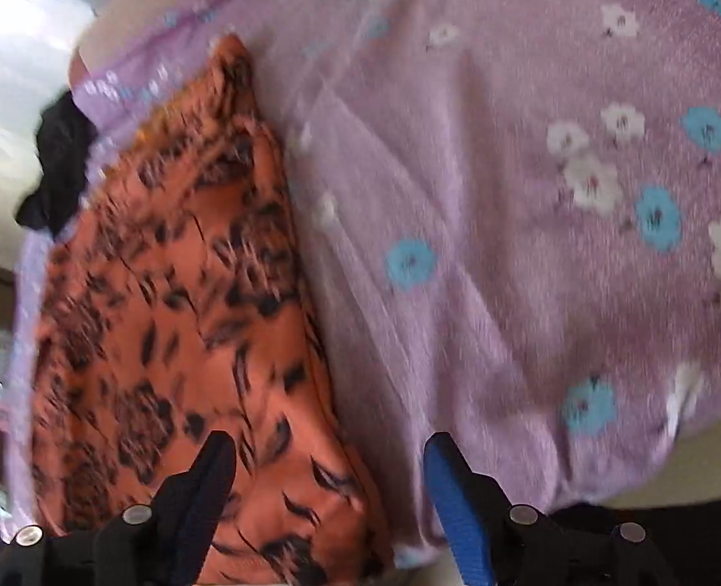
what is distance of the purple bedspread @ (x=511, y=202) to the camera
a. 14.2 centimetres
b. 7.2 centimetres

a. 14.2 centimetres

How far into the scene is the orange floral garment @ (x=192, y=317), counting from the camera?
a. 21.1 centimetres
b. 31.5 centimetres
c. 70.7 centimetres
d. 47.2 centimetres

a. 21.1 centimetres

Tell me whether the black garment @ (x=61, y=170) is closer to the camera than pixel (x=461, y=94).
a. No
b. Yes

a. No

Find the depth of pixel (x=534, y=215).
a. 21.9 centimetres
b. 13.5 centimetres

b. 13.5 centimetres

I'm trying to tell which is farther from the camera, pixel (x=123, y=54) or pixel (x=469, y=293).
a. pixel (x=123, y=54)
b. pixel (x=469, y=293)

a. pixel (x=123, y=54)

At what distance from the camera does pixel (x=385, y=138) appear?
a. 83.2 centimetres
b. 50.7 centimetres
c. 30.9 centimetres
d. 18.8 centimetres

d. 18.8 centimetres

